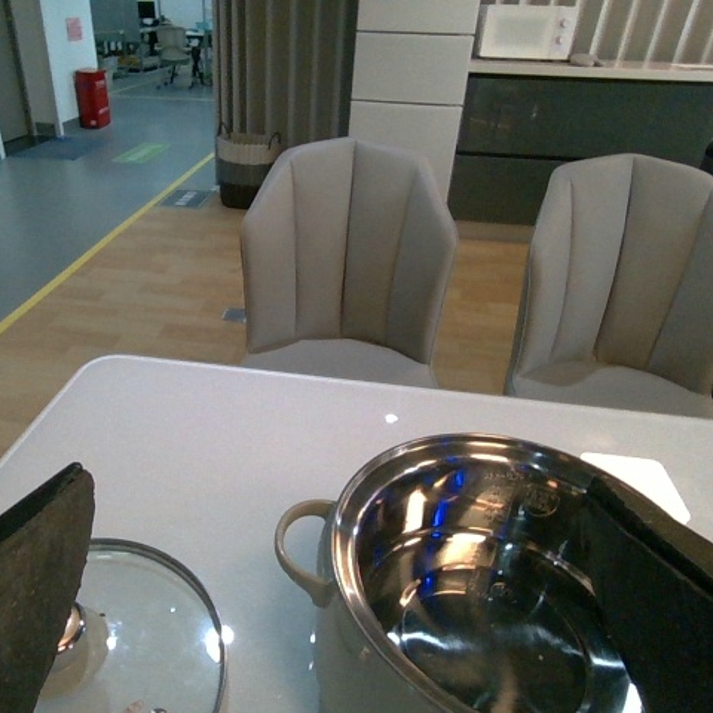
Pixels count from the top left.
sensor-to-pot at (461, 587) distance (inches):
18.1
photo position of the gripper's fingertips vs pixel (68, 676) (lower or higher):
higher
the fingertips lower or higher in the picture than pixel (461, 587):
higher
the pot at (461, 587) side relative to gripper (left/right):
right
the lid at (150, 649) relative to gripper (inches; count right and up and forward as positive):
(-4.3, -14.0, 8.4)
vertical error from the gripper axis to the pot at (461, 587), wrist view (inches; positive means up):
-12.2
